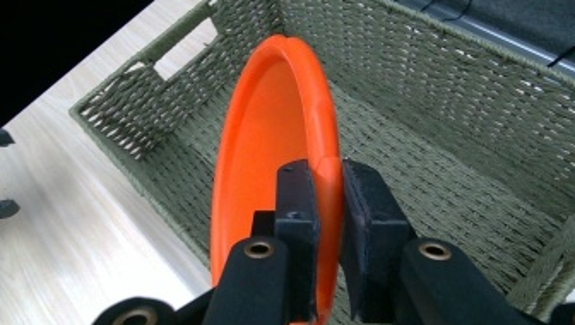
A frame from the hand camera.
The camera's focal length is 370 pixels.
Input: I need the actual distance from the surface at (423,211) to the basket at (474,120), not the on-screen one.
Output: 9.8 centimeters.
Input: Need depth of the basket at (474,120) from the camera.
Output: 34.9 centimeters.
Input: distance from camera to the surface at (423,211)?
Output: 34.9 centimeters.
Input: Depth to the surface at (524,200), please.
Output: 33.5 centimeters.
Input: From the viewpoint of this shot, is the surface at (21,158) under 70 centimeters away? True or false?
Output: True.
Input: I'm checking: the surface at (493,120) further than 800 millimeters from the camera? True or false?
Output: False.
